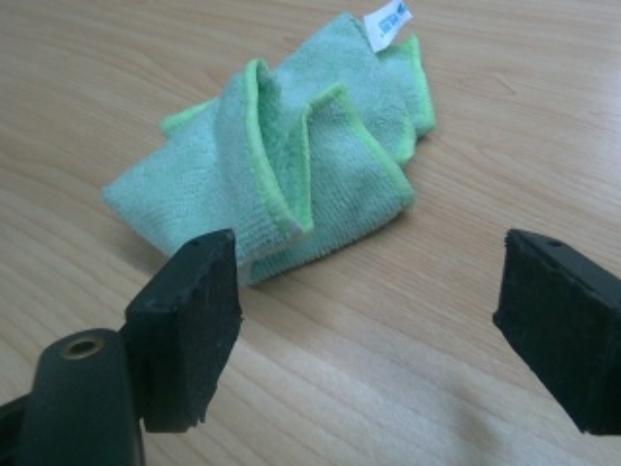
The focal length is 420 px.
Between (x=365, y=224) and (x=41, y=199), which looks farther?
(x=41, y=199)

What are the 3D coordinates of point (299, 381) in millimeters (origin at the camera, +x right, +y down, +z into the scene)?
(-3, 49, 138)

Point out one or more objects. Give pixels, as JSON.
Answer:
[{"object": "cloth", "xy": [282, 169]}]

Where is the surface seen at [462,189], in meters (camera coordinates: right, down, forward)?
(0.066, -0.019, 0.180)

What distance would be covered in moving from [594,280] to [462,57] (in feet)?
0.691

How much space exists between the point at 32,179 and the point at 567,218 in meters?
0.258

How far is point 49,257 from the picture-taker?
0.191 m

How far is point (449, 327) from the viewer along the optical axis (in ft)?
0.466

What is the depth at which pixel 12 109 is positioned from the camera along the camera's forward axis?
0.909 ft

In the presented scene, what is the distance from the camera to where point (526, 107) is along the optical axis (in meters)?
0.208

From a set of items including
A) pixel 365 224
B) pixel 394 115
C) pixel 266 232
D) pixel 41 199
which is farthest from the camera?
pixel 41 199

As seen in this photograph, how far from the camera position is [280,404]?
5.30 inches

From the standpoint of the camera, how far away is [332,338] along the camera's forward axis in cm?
14.6

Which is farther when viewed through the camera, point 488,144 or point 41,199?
point 41,199

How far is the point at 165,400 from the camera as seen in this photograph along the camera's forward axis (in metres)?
0.071

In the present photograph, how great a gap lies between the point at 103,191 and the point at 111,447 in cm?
13.5

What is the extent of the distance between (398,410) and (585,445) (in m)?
0.052

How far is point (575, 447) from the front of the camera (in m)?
0.114
